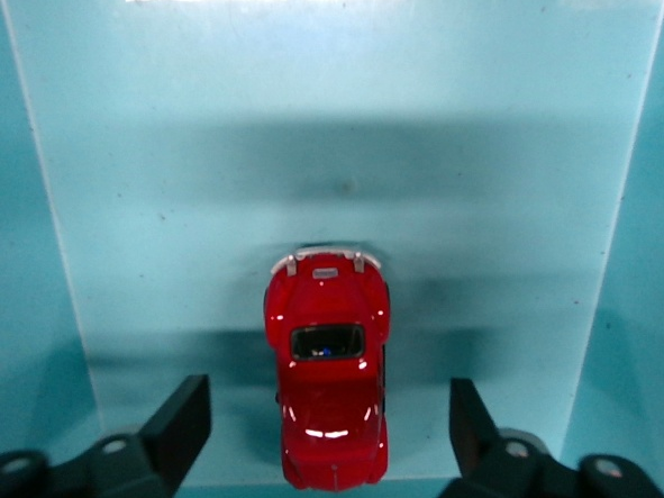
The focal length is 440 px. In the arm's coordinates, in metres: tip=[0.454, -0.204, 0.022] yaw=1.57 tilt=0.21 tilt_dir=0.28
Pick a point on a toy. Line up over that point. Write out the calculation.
Toy: at (328, 377)
Spot straight below the gripper: (333, 391)
Gap right in the picture: about -0.001 m
Gap up in the picture: about 0.020 m
Picture right, in the arm's axes = (cos(yaw), sin(yaw)) = (cos(1.57), sin(1.57)) = (0.001, 1.000)
Picture up, in the arm's axes = (-sin(yaw), cos(yaw)) = (-1.000, 0.001)
Move = gap right * picture right + gap up * picture up = -0.001 * (0.001, 1.000) + 0.020 * (-1.000, 0.001) = (-0.020, -0.001) m
New position = tip + move = (0.454, -0.204) + (-0.020, -0.001) = (0.434, -0.205) m
Length of the move = sqrt((-0.020)^2 + (-0.001)^2) = 0.02002 m
Lined up already (within 0.02 m)? 0.02002 >= 0.02, so no
